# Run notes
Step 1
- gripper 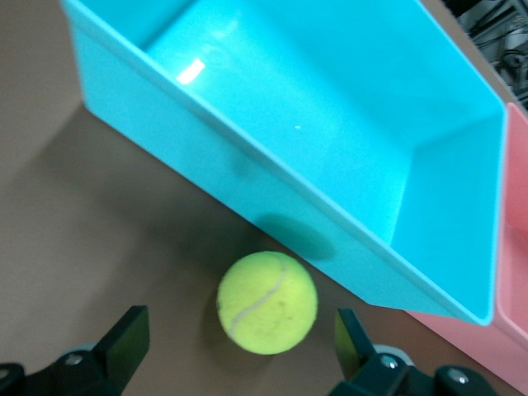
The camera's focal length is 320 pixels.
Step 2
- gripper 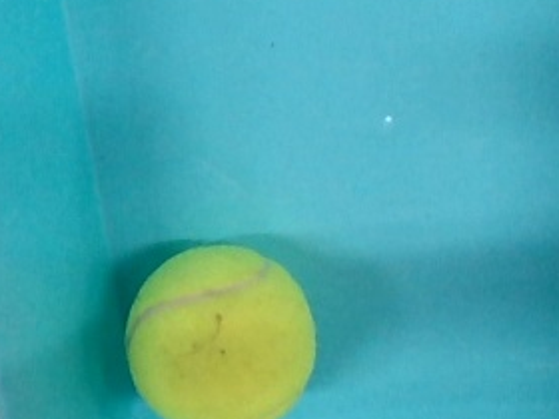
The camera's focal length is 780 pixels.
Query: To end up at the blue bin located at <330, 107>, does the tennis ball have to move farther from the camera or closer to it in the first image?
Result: farther
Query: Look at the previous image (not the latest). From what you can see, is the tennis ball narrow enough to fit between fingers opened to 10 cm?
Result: yes
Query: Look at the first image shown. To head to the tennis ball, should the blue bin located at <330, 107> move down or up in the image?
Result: down
